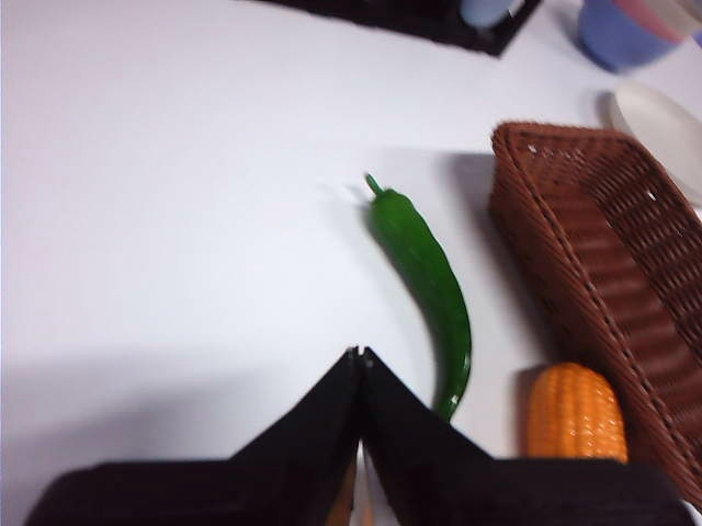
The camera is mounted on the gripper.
[request] Of the gripper's right or left sides in the wrist camera view, which one lacks the corn?
[reply] Left.
[request] Judging by the camera image, is 'the gripper is not to the left of the corn' false or true?
[reply] False.
